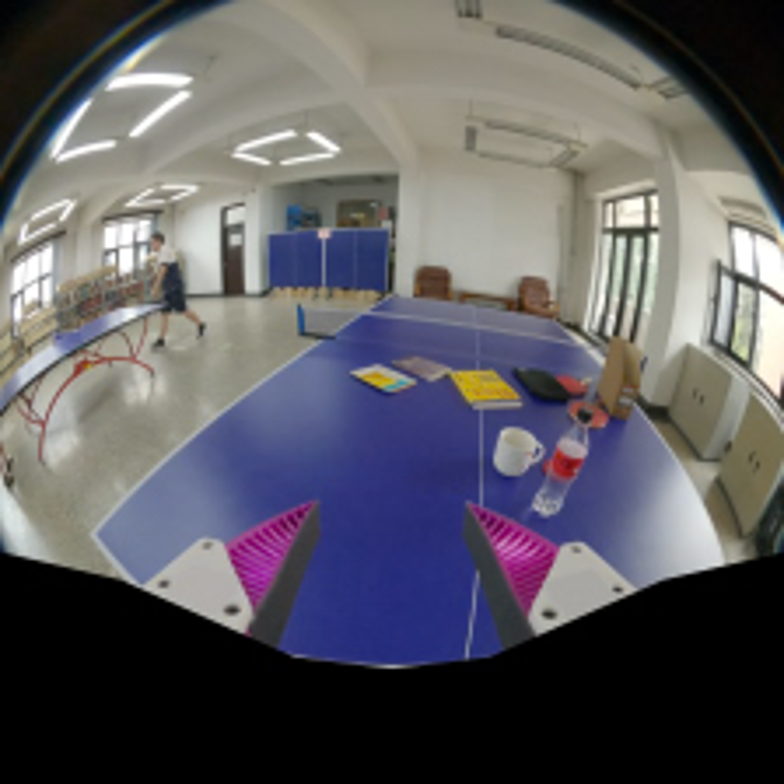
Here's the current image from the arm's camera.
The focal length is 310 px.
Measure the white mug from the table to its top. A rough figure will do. roughly 87 mm
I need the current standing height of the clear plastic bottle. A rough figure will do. roughly 198 mm
